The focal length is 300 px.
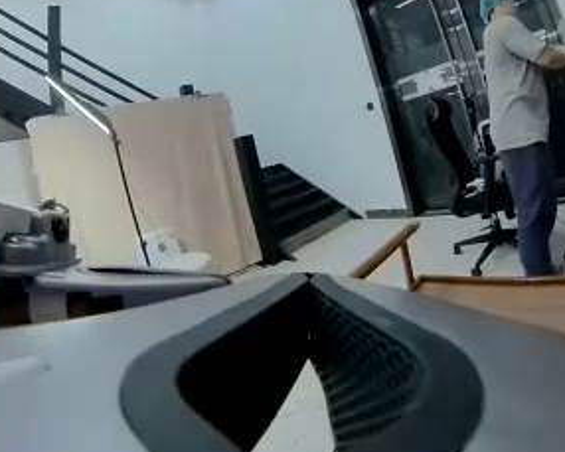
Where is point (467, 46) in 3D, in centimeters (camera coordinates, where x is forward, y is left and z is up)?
(213.0, -175.4, 159.6)

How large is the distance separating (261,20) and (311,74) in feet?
3.917

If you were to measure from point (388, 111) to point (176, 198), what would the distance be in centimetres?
230.3

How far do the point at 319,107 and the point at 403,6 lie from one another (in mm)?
1556

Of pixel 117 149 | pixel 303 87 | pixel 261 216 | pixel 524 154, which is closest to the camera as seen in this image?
pixel 524 154

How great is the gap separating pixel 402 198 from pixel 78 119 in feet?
10.745

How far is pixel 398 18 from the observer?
2.474 meters

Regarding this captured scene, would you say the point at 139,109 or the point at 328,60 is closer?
the point at 139,109

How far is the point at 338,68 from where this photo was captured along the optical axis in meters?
3.014

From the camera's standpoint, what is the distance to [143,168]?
259.4cm

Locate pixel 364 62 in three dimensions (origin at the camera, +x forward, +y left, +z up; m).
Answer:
(2.780, -0.876, 1.725)

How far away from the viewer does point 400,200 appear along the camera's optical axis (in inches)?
125.04

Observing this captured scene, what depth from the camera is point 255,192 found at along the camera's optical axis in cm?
297.0

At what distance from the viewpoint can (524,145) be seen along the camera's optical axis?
1095 mm

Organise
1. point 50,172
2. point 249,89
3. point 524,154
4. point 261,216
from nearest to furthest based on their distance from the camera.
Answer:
1. point 524,154
2. point 50,172
3. point 261,216
4. point 249,89

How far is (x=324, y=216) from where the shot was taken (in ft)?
11.831

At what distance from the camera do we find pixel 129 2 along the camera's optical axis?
346.1 cm

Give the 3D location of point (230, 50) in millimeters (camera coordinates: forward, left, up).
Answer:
(4088, 886, 2668)

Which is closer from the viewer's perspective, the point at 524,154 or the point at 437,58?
the point at 524,154

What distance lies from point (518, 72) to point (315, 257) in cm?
231.9

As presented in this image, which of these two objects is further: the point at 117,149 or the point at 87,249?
the point at 87,249

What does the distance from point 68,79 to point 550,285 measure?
442.1cm

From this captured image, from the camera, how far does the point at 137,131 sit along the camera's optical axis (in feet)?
8.240
